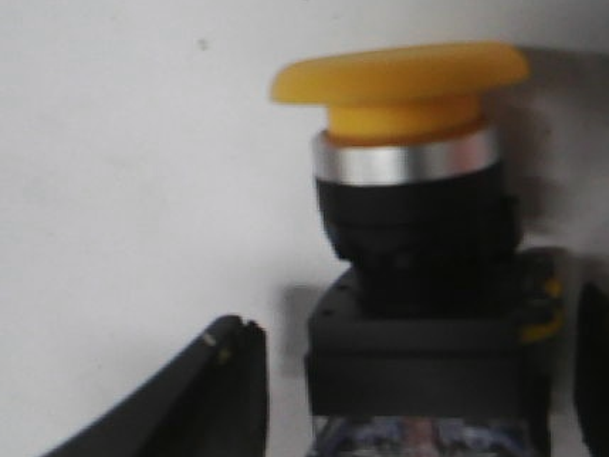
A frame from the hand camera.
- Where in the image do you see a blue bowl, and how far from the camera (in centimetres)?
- I can't answer that: there isn't a blue bowl in the photo.
